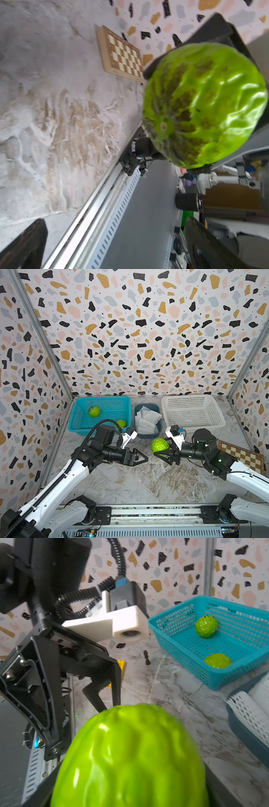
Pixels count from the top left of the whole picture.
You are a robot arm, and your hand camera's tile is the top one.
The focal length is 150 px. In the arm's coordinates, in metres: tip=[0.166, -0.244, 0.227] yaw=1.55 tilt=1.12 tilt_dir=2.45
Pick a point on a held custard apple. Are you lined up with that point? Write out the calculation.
Held custard apple: pixel (204, 105)
Spot straight below the gripper: (0, 207)
Gap right in the picture ≈ -0.005 m (measured in the arm's xy plane; from this camera angle, the point appears right of the landing spot)
Gap up in the picture ≈ 0.057 m
Picture right, in the arm's axes = (cos(yaw), sin(yaw)) = (cos(1.55), sin(1.55)) = (0.021, 1.000)
Picture up, in the arm's axes = (-sin(yaw), cos(yaw)) = (-1.000, 0.021)
Move = gap right × picture right + gap up × picture up = -0.005 × (0.021, 1.000) + 0.057 × (-1.000, 0.021) = (-0.057, -0.004) m
Target = tip + move = (0.166, -0.244) + (-0.057, -0.004) = (0.109, -0.248) m
Distance to move = √((-0.057)² + (-0.004)²) = 0.057 m
Lined up (within 0.02 m)? 0.057 ≥ 0.02, so no
